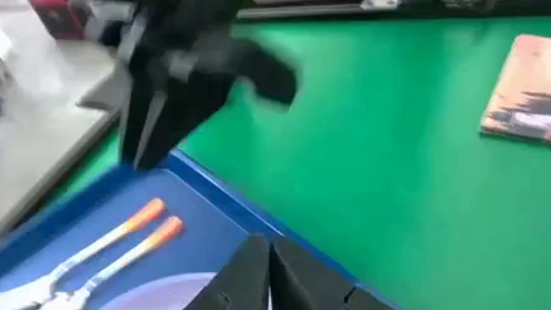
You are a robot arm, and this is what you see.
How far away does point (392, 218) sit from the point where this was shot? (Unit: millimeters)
395 mm.

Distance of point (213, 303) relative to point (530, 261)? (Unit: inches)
13.7 in.

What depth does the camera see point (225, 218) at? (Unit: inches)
16.8 in.

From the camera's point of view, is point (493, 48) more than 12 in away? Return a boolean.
True

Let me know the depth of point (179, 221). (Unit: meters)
0.433 m.

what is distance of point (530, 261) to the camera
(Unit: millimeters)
338 mm.

